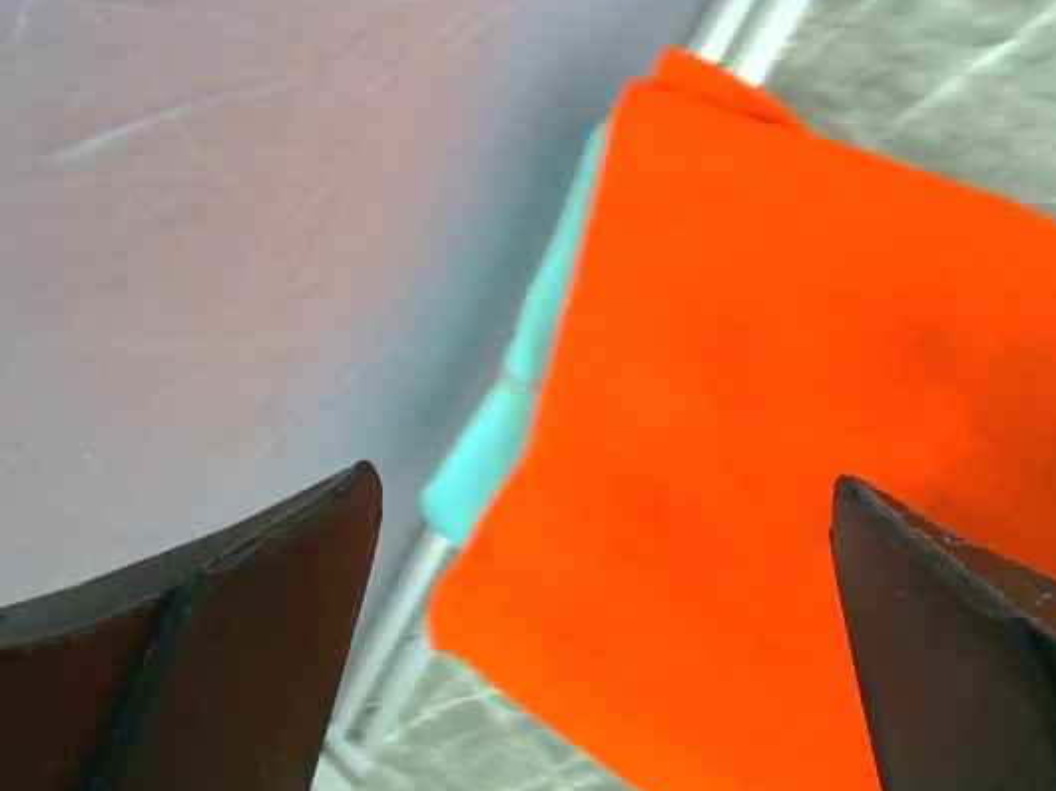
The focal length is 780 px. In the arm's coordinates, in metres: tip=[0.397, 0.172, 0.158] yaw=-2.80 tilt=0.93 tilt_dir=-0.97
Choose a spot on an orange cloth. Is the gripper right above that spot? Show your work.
Orange cloth: pixel (803, 309)
Where the gripper would land: (727, 458)
Offset right in the picture ≈ 0.025 m
Offset up in the picture ≈ 0.046 m
Picture right, in the arm's axes = (cos(yaw), sin(yaw)) = (cos(-2.80), sin(-2.80)) = (-0.942, -0.335)
Picture up, in the arm's axes = (-sin(yaw), cos(yaw)) = (0.335, -0.942)
Move = offset right · picture right + offset up · picture up = 0.025 · (-0.942, -0.335) + 0.046 · (0.335, -0.942) = (-0.008, -0.052) m
Goal = tip + move = (0.397, 0.172) + (-0.008, -0.052) = (0.389, 0.120) m
Distance to move = √((-0.008)² + (-0.052)²) = 0.053 m
Lined up (within 0.02 m)? 0.053 ≥ 0.02, so no
